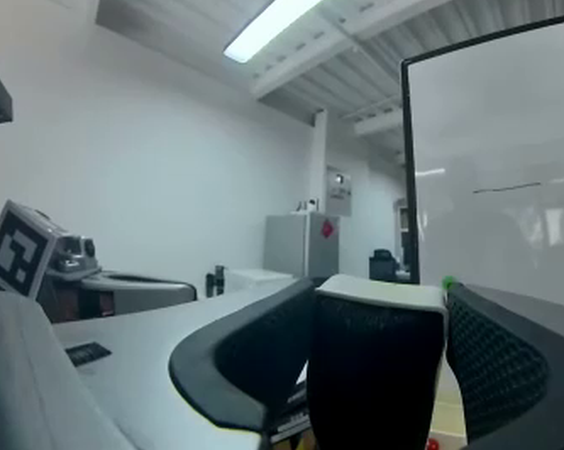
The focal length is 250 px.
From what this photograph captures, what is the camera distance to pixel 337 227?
2672 mm

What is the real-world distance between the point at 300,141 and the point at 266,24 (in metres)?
1.914

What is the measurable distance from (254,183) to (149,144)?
43.32 inches

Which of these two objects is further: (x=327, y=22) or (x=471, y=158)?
(x=327, y=22)

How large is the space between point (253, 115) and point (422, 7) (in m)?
2.124

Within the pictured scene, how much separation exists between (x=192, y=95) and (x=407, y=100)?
2498mm

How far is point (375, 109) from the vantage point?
300.5cm

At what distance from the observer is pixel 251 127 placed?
9.290 feet

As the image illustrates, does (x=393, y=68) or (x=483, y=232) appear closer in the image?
(x=483, y=232)

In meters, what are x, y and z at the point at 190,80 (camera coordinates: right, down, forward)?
(-1.015, -1.372, 2.434)

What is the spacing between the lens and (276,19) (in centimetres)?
129.2

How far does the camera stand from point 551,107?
259 millimetres

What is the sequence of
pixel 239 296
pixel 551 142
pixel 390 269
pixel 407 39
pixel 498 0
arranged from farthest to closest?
pixel 390 269
pixel 407 39
pixel 498 0
pixel 551 142
pixel 239 296

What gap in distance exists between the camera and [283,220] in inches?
104.94

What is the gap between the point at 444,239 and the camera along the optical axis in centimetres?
43.3

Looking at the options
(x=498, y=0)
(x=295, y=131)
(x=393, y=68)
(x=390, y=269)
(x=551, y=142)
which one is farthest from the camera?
(x=390, y=269)

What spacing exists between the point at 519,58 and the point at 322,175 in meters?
2.848

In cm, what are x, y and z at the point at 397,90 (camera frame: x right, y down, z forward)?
(128.3, -157.4, 250.6)

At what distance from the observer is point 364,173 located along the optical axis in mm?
3604

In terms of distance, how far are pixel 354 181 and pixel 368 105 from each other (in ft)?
3.580

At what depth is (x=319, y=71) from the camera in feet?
7.991

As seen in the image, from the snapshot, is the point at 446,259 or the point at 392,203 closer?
the point at 446,259

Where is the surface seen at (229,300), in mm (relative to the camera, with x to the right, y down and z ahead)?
(-18, 25, 92)
